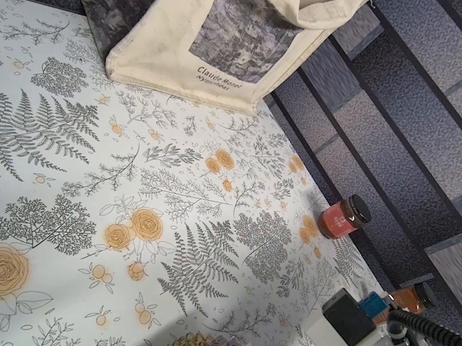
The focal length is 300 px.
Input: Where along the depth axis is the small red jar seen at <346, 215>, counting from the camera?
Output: 0.574 metres
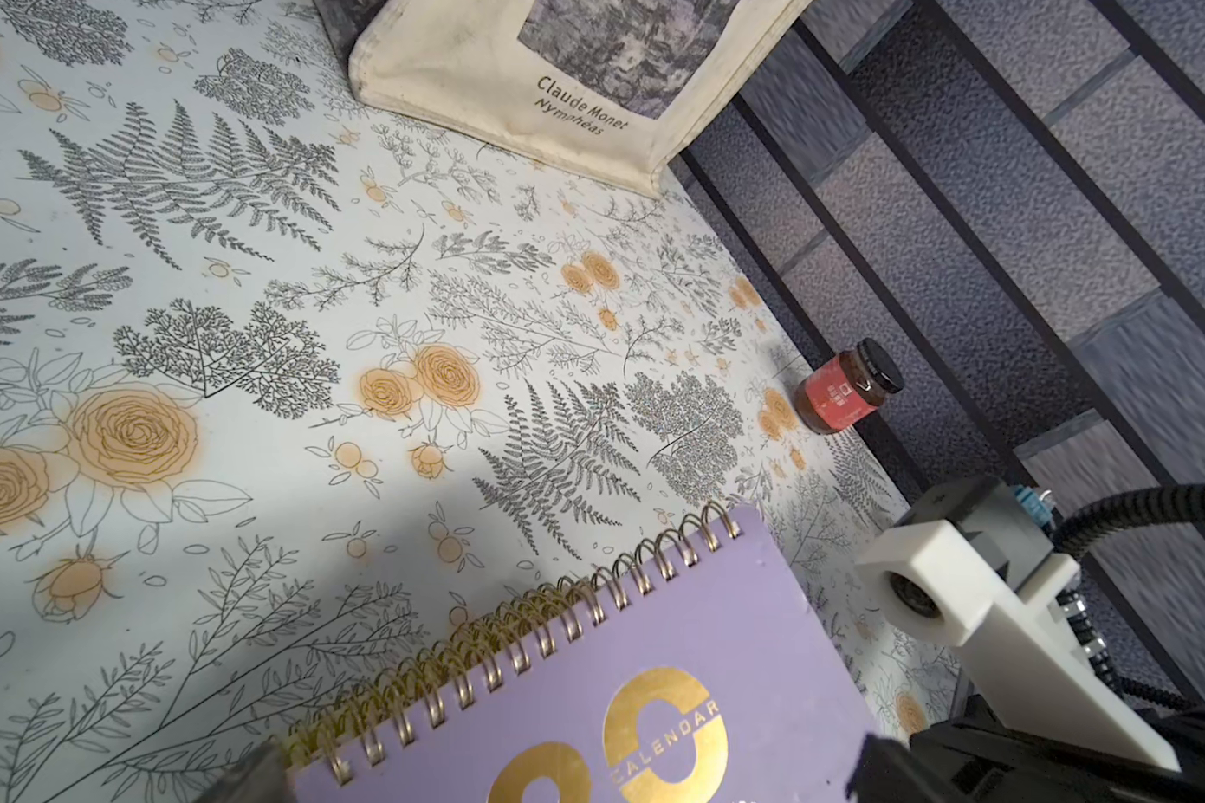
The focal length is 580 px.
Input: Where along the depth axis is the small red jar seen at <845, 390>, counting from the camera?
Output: 0.552 metres
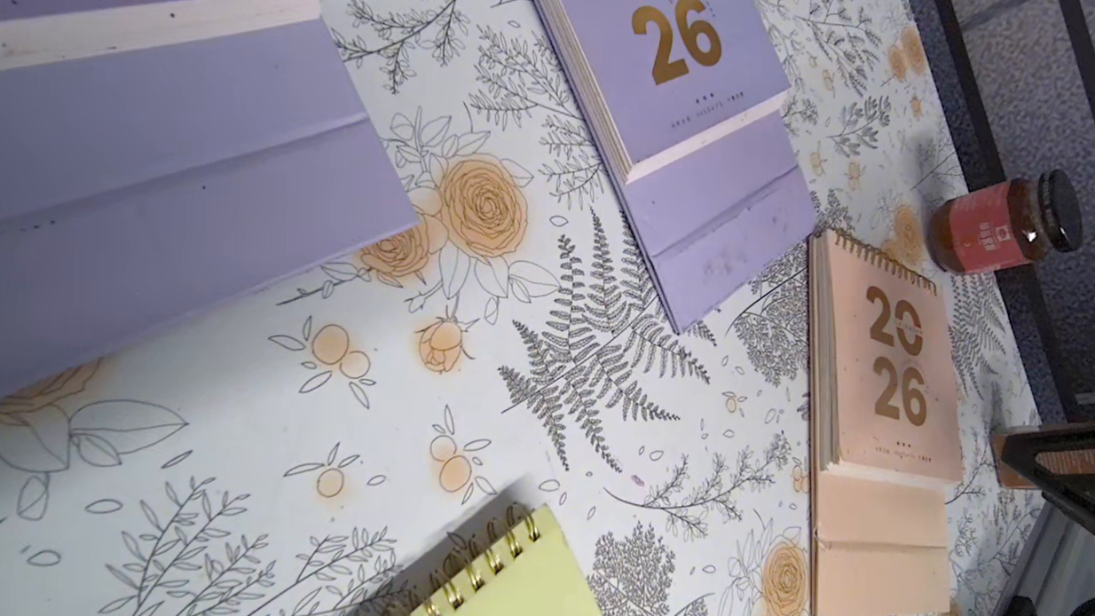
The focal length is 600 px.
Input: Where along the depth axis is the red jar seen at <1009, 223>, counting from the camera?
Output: 0.437 metres
